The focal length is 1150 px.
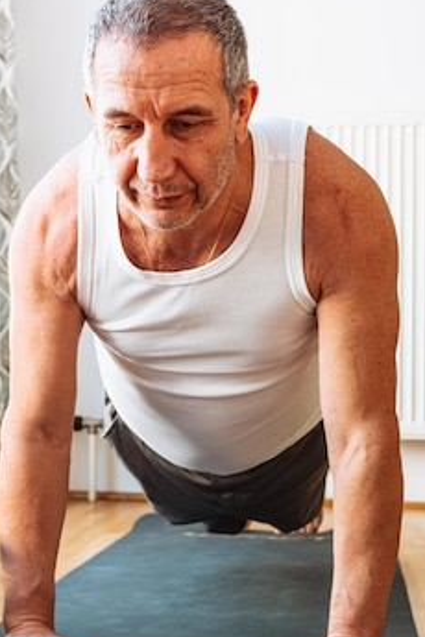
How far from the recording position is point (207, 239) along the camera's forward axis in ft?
5.22

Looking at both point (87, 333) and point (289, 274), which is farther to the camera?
point (87, 333)

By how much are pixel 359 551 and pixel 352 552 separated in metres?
0.01

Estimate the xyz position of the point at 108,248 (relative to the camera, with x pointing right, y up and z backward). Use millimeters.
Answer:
(-144, 97, -1586)

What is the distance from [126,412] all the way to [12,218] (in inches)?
75.8

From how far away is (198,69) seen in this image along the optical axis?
4.51ft

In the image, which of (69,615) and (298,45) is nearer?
(69,615)

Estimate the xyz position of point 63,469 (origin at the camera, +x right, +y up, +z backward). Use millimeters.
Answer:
(-209, -213, -1606)

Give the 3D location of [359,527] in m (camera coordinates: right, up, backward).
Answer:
(0.19, -0.27, -1.49)

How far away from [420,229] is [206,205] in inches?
99.3

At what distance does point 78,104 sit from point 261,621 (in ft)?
8.38

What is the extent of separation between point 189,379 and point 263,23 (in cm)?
253

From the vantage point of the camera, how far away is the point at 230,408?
1855 millimetres

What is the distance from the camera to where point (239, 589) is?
86.8 inches

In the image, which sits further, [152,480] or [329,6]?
[329,6]

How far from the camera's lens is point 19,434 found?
5.24ft

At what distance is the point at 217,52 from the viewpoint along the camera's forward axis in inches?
55.4

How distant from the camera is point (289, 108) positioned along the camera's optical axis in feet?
13.1

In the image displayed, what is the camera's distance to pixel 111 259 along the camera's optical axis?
1589 mm

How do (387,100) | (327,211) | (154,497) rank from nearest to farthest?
(327,211), (154,497), (387,100)

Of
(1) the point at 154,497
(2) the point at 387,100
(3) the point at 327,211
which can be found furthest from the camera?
(2) the point at 387,100

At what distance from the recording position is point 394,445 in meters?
1.52

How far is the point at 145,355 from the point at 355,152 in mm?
2343
